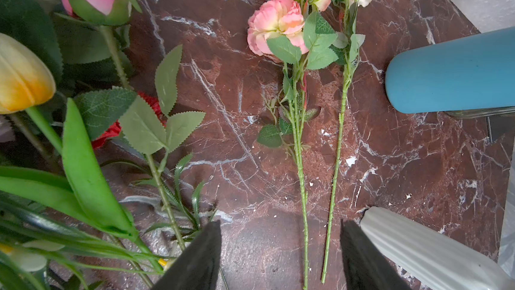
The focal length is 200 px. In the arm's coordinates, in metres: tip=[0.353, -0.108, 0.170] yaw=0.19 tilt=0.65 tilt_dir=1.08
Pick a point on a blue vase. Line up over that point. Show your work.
Blue vase: at (506, 67)
Spot straight below the gripper: (223, 166)
Offset right in the picture ~ 0.269 m
Offset up in the picture ~ 0.102 m
Picture right, in the arm's axes = (cos(yaw), sin(yaw)) = (cos(0.19), sin(0.19)) = (0.982, 0.189)
Picture up, in the arm's axes = (-sin(yaw), cos(yaw)) = (-0.189, 0.982)
Move = offset right * picture right + offset up * picture up = 0.269 * (0.982, 0.189) + 0.102 * (-0.189, 0.982) = (0.245, 0.151) m
Target = tip + move = (0.353, -0.108) + (0.245, 0.151) = (0.598, 0.043) m
Distance to move = sqrt(0.245**2 + 0.151**2) = 0.288 m
Already lined up (within 0.02 m)? 0.288 >= 0.02, so no
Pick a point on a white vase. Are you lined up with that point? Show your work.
White vase: at (450, 267)
Spot straight below the gripper: (223, 166)
Offset right in the picture ~ 0.216 m
Offset up in the picture ~ -0.099 m
Picture right, in the arm's axes = (cos(yaw), sin(yaw)) = (cos(0.19), sin(0.19)) = (0.982, 0.189)
Picture up, in the arm's axes = (-sin(yaw), cos(yaw)) = (-0.189, 0.982)
Move = offset right * picture right + offset up * picture up = 0.216 * (0.982, 0.189) + (-0.099) * (-0.189, 0.982) = (0.231, -0.056) m
Target = tip + move = (0.353, -0.108) + (0.231, -0.056) = (0.584, -0.164) m
Distance to move = sqrt(0.231**2 + (-0.056)**2) = 0.238 m
Lined up (within 0.02 m)? 0.238 >= 0.02, so no
